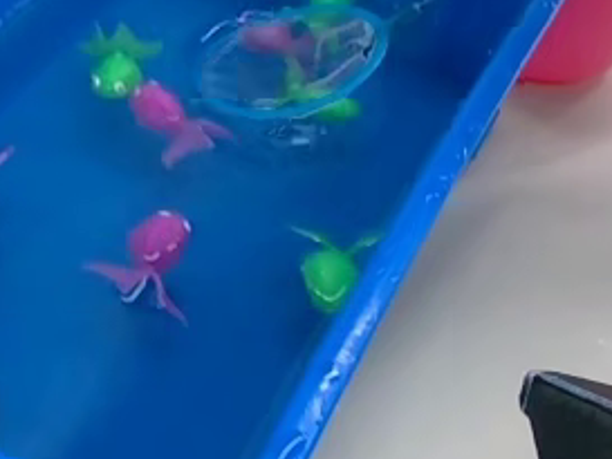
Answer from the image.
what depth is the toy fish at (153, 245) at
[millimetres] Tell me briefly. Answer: Looking through the camera, the toy fish at (153, 245) is about 287 mm away.
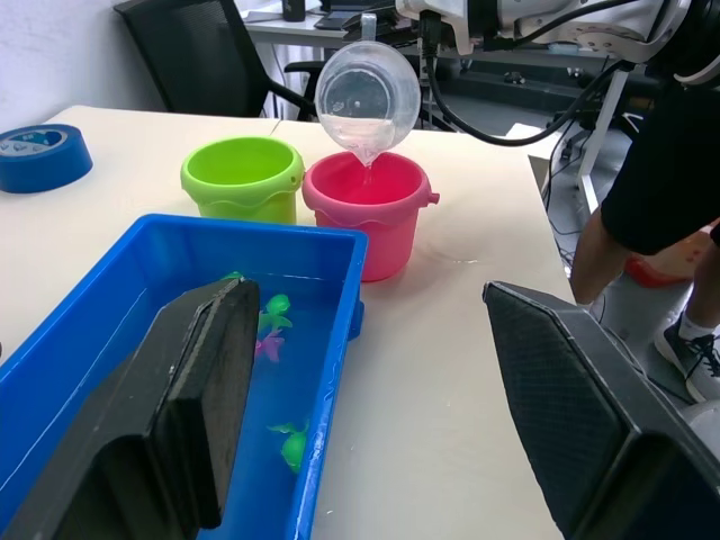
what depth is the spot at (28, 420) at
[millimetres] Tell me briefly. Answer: Looking through the camera, the spot at (28, 420) is about 265 mm away.
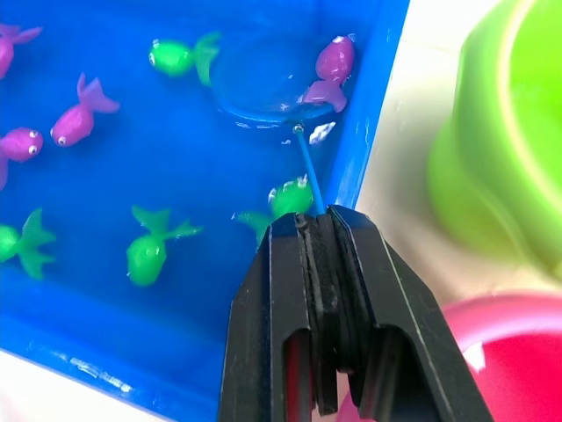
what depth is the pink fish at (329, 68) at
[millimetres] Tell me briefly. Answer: Looking through the camera, the pink fish at (329, 68) is about 176 mm away.
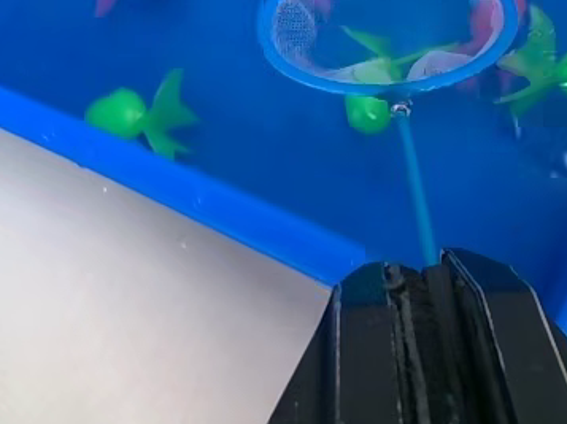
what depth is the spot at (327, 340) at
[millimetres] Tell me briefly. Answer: Looking through the camera, the spot at (327, 340) is about 68 mm away.
